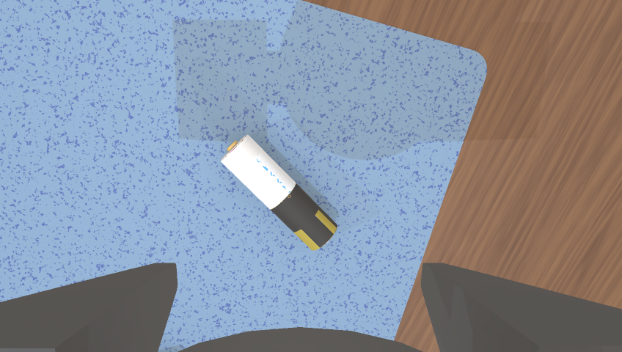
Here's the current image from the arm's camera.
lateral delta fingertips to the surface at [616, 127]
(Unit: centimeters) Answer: Best guess: 12.6 centimeters to the right.
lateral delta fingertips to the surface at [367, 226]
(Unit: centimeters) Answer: Best guess: 2.7 centimeters to the right.
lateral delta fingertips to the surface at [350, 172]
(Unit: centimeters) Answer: Best guess: 2.0 centimeters to the right.
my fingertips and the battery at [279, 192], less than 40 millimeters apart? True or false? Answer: false
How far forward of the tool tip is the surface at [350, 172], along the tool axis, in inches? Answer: Around 2.9 inches forward.
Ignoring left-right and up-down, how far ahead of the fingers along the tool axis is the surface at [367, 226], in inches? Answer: 2.8 inches in the pointing direction.
